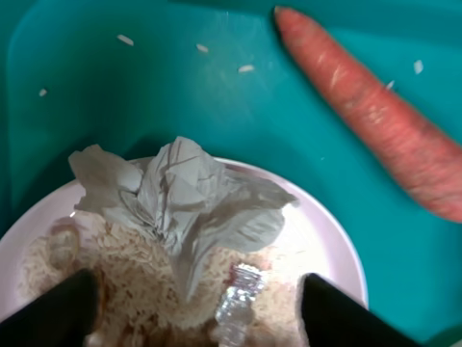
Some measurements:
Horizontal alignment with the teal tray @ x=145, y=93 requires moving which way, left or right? left
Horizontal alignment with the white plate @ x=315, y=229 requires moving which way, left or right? right
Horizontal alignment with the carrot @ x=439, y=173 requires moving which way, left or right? right
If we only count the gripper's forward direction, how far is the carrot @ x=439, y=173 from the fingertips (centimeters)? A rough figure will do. 5
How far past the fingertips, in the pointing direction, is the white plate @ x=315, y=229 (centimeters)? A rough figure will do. 5
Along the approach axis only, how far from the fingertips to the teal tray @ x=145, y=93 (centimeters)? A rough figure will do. 7
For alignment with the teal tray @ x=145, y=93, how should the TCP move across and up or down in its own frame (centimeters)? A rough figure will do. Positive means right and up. (-2, 4)
